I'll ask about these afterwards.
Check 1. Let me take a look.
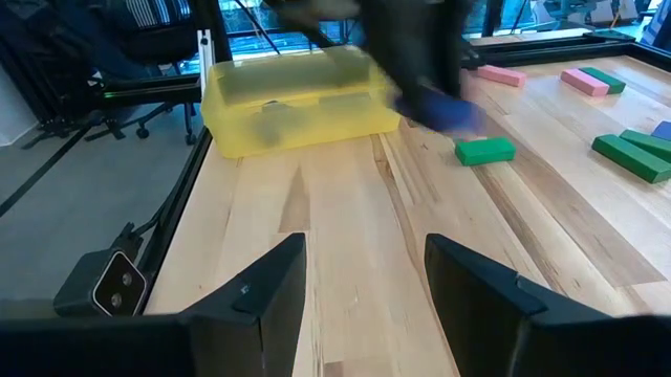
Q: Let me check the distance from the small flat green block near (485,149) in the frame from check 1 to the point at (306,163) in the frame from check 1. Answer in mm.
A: 205
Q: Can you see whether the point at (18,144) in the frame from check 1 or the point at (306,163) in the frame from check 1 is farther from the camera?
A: point at (18,144) in the frame from check 1
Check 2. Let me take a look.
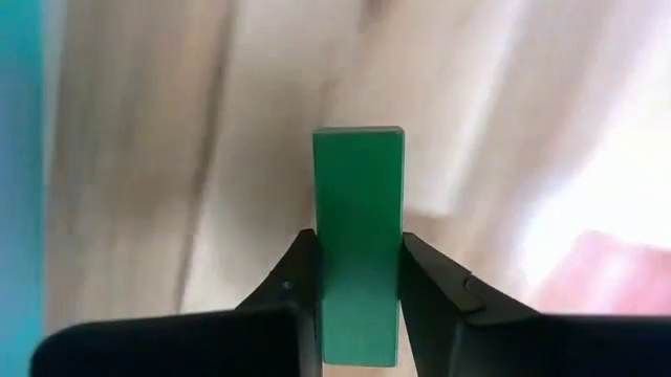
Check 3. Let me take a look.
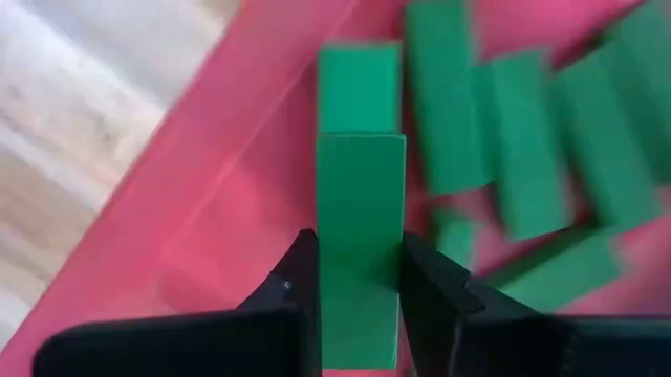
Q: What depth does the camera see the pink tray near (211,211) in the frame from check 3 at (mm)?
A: 156
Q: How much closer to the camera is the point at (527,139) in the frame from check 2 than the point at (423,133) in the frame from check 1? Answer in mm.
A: 320
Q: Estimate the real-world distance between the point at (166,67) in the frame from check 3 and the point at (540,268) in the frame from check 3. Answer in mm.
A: 181
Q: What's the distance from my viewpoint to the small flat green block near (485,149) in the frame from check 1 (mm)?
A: 382
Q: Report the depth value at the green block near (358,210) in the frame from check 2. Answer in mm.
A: 91
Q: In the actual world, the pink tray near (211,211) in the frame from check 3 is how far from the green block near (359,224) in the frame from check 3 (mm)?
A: 89
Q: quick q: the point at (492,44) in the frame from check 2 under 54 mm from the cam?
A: no
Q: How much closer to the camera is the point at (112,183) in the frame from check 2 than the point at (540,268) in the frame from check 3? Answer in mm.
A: 43
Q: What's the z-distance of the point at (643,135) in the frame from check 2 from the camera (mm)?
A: 136
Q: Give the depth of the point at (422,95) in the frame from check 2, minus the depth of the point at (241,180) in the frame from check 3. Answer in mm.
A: -40
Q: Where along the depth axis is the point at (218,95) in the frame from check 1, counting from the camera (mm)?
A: 510
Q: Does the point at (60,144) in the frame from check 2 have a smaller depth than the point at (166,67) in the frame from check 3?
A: yes
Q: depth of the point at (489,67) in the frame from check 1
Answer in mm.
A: 574
